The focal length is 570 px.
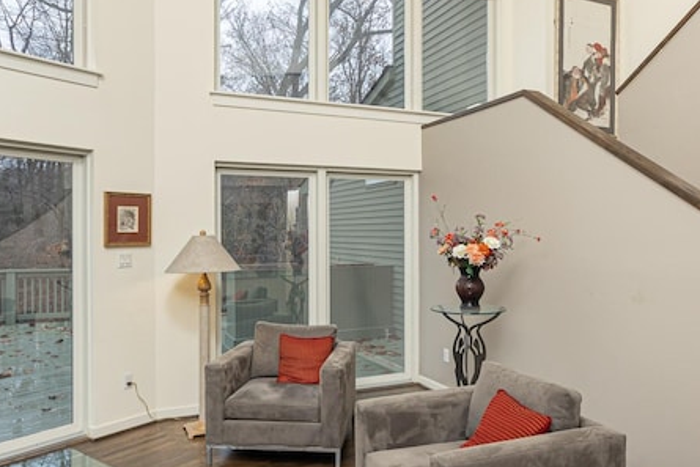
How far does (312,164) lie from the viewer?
4.72 meters

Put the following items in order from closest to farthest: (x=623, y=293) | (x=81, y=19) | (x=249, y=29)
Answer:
1. (x=623, y=293)
2. (x=81, y=19)
3. (x=249, y=29)

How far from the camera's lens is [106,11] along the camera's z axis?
154 inches

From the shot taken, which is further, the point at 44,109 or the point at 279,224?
the point at 279,224

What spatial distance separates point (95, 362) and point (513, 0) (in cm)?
478

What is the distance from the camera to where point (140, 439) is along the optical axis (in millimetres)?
3936

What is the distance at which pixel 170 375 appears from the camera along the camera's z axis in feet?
14.1

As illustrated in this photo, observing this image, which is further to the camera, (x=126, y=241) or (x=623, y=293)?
(x=126, y=241)

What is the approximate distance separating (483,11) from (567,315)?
10.9ft

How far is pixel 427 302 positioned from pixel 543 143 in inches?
76.4

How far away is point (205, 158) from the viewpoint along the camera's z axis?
437 centimetres

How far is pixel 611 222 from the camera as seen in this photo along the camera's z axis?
3155mm

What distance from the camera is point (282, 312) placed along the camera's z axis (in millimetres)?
4796

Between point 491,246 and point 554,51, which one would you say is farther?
point 554,51

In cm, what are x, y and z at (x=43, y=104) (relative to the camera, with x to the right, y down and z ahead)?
(-193, -81, 360)

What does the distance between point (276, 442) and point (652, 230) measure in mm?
2441

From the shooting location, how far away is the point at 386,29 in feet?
16.8

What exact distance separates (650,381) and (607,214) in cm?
91

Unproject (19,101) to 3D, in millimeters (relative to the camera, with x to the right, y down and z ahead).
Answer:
(-2010, -807, 3489)

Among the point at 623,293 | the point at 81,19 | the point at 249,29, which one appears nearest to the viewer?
the point at 623,293

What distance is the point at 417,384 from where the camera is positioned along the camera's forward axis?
203 inches

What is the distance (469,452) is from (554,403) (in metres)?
0.51

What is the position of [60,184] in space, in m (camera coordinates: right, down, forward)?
(-1.95, -0.33, 3.88)
